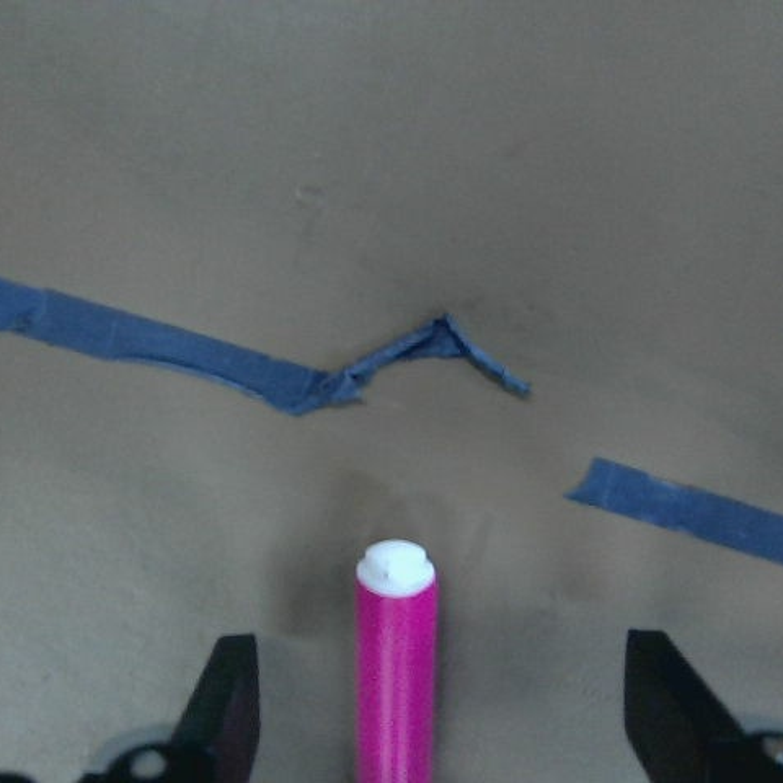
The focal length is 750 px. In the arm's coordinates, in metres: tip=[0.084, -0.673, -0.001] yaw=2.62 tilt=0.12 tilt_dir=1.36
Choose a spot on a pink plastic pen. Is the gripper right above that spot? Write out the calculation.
Pink plastic pen: at (397, 591)
Going straight down, the gripper lands at: (440, 669)
Error right in the image: about -0.010 m
Error up in the image: about 0.027 m
Image right, in the arm's axes = (cos(yaw), sin(yaw)) = (cos(2.62), sin(2.62)) = (-0.867, 0.498)
Image up, in the arm's axes = (-sin(yaw), cos(yaw)) = (-0.498, -0.867)
Move = error right * image right + error up * image up = -0.010 * (-0.867, 0.498) + 0.027 * (-0.498, -0.867) = (-0.005, -0.028) m
New position = tip + move = (0.084, -0.673) + (-0.005, -0.028) = (0.079, -0.701) m
Distance to move = sqrt((-0.005)^2 + (-0.028)^2) = 0.028 m
Lined up (within 0.02 m)? 0.028 >= 0.02, so no
